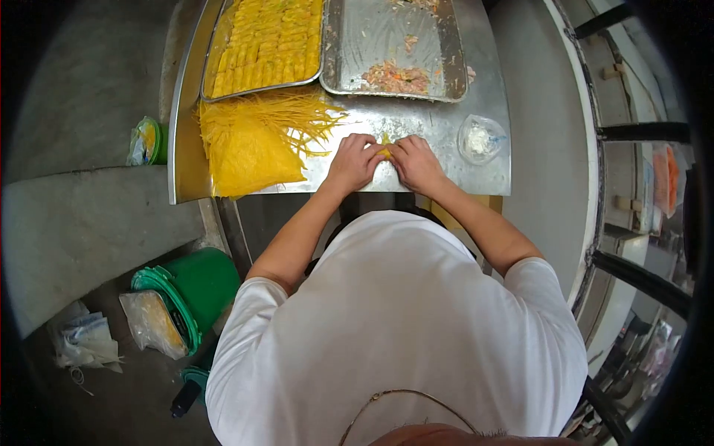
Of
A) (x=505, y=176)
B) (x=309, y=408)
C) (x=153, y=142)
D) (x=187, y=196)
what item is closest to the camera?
(x=309, y=408)

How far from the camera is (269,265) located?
0.365m

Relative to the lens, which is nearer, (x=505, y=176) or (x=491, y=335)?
(x=491, y=335)

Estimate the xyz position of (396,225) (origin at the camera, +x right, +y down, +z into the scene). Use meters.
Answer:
(0.071, 0.006, 0.363)

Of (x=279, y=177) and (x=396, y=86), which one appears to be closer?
(x=396, y=86)

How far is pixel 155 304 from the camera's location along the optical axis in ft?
1.839

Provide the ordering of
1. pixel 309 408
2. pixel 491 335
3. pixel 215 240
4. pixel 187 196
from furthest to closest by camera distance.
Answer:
pixel 215 240, pixel 187 196, pixel 491 335, pixel 309 408

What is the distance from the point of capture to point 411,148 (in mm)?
456

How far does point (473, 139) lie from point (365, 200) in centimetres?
93.4

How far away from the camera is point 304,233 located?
409mm

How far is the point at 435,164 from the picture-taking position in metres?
0.451

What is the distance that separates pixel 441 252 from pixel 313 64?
0.471 meters

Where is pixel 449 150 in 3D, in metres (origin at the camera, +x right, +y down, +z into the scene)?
(0.242, -0.178, 0.514)

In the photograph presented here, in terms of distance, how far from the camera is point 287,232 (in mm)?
404

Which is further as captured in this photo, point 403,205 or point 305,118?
point 403,205

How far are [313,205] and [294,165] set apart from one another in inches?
5.91

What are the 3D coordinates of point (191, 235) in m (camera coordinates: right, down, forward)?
(-0.900, 0.078, 1.053)

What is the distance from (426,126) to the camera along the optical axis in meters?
0.506

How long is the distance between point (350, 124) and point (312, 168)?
0.140 m

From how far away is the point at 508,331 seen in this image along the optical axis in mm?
160

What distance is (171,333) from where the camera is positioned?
602mm

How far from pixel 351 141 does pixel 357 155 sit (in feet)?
0.135

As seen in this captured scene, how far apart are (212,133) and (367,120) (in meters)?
0.401
